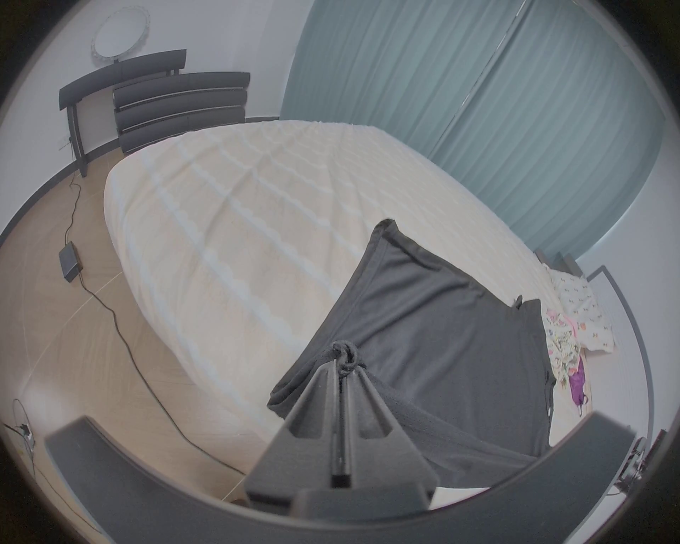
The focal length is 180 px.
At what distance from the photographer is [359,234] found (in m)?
0.288

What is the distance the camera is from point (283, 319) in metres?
0.175

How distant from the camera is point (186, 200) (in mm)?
208

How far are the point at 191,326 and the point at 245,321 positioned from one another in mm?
56

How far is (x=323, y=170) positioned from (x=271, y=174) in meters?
0.120

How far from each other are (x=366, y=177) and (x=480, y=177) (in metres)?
1.371

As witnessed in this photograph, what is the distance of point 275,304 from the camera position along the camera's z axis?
0.180 meters

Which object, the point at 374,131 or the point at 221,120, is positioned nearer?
the point at 374,131

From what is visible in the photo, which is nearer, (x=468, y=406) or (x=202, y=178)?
(x=468, y=406)

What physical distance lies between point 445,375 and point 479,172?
1.634 meters

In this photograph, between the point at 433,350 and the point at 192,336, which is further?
the point at 433,350

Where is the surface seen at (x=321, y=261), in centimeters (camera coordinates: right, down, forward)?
(-2.3, -1.3, 23.3)

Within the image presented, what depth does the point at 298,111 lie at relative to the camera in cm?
160.1

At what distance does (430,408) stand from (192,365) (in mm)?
254

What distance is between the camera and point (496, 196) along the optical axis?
1.144 m

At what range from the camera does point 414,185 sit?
1.815 ft

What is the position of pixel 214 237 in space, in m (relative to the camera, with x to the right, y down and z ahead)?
(-0.151, -0.042, 0.194)

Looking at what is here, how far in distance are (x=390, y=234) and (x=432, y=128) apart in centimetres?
151.5

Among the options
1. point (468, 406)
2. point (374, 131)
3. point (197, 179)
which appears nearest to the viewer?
point (468, 406)

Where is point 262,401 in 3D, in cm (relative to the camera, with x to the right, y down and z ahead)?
(-6.6, 11.2, 13.2)

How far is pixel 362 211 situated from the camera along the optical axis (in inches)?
12.98

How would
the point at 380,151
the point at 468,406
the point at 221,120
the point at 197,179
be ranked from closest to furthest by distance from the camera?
the point at 468,406 → the point at 197,179 → the point at 380,151 → the point at 221,120

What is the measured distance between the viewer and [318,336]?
174 mm
